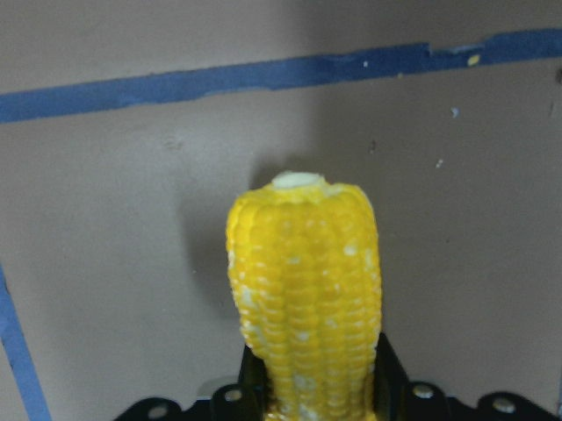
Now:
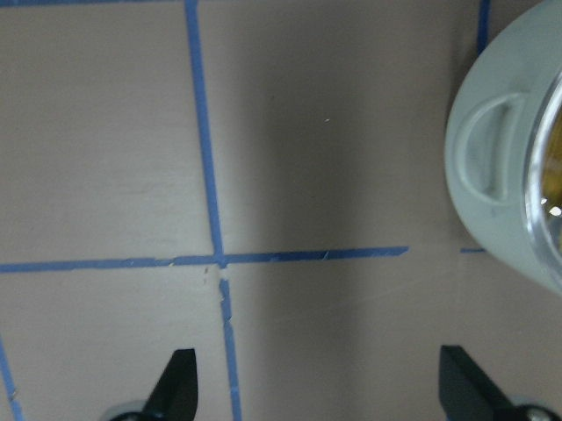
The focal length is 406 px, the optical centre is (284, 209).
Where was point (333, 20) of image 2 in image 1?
out of view
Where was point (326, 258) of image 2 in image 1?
out of view
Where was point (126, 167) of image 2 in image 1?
out of view
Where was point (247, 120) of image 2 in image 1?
out of view
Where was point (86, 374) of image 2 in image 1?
out of view
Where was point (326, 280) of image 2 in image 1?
out of view
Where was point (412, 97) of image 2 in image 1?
out of view
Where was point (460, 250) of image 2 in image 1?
out of view
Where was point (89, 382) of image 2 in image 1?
out of view
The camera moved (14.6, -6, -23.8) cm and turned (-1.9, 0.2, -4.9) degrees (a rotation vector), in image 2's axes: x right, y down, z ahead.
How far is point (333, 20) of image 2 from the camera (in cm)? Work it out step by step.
Match in image 1: out of view, so can't triangulate
Depth by eye ≈ 34.0 cm
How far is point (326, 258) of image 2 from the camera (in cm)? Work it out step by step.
Match in image 1: out of view, so can't triangulate
Depth by eye ≈ 40.0 cm
